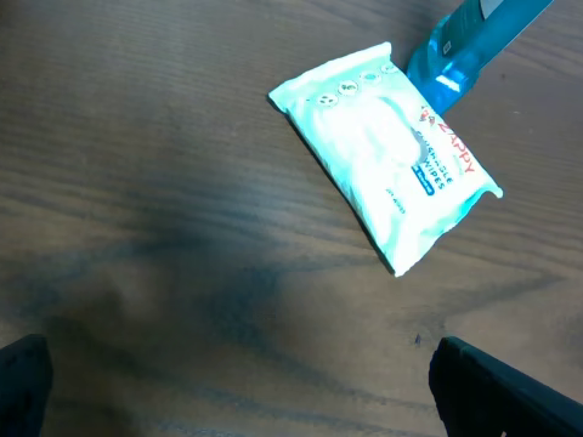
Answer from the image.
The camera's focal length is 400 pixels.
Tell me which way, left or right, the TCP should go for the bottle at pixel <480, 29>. Right.
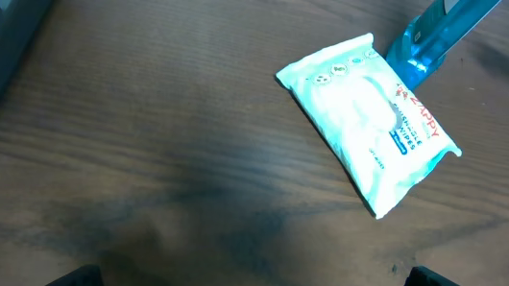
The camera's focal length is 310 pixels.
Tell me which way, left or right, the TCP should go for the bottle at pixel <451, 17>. Right.
